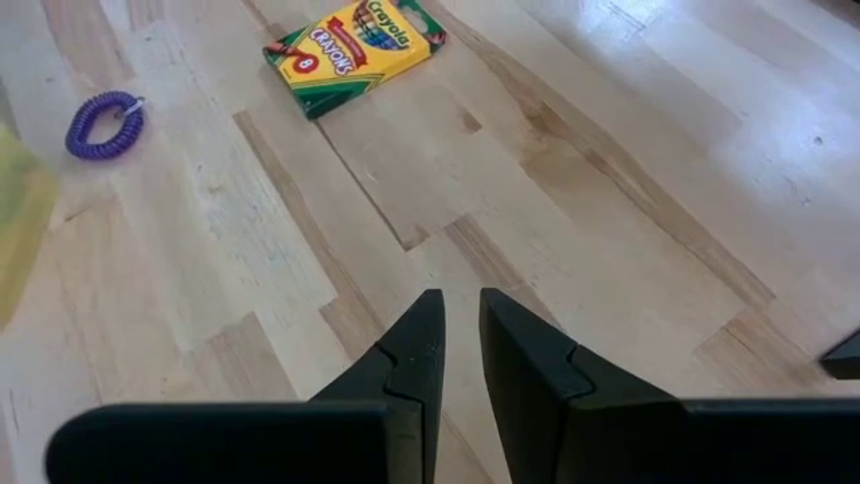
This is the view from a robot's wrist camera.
[request] Any idea how wide the purple coil is?
(1) 134 millimetres
(2) 29 millimetres
(3) 81 millimetres
(4) 49 millimetres
[reply] 4
